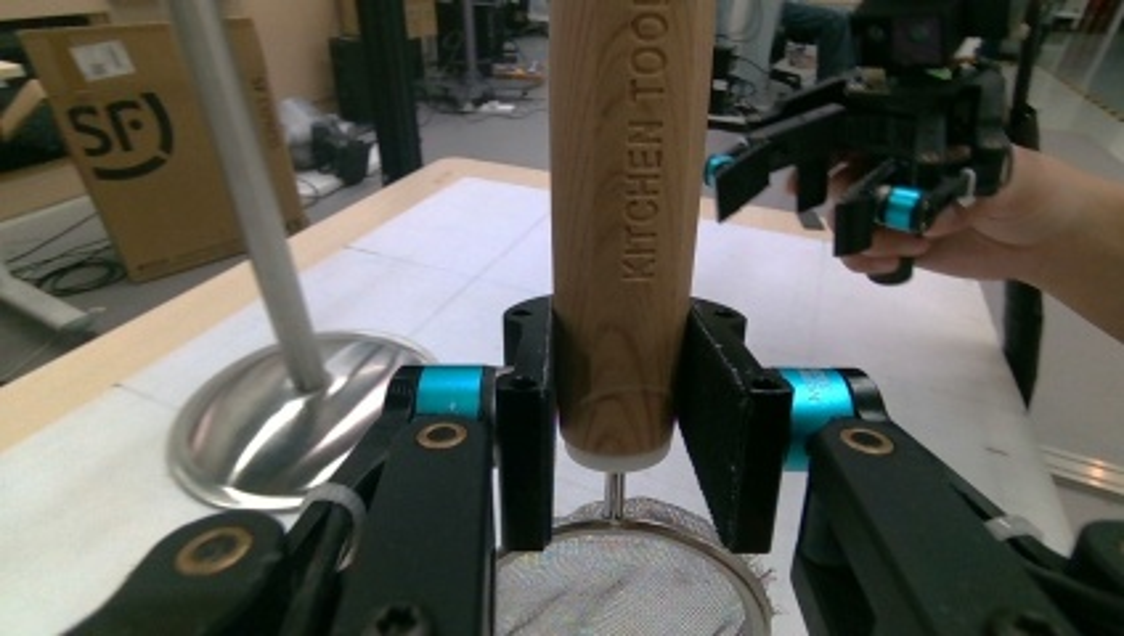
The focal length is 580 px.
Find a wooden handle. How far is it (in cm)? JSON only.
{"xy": [629, 46], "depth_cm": 7.8}
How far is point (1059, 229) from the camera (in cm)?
30.6
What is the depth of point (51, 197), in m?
2.086
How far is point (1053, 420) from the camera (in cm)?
125.8
